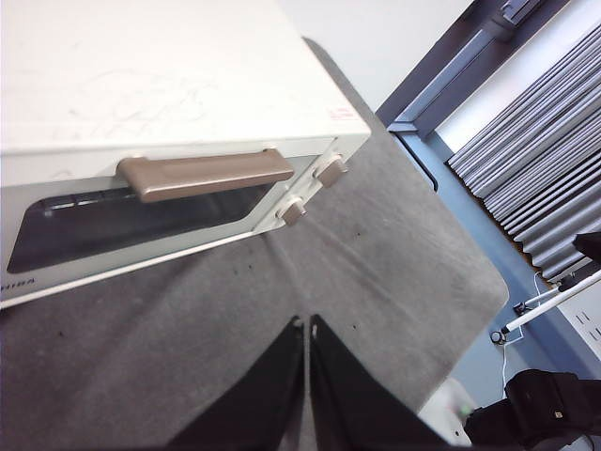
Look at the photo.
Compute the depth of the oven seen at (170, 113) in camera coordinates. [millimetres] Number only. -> 267
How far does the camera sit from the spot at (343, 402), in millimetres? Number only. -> 76
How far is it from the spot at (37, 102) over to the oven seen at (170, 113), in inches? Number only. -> 2.9
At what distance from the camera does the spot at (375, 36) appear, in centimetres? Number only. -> 133.8
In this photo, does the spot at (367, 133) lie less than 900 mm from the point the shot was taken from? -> Yep
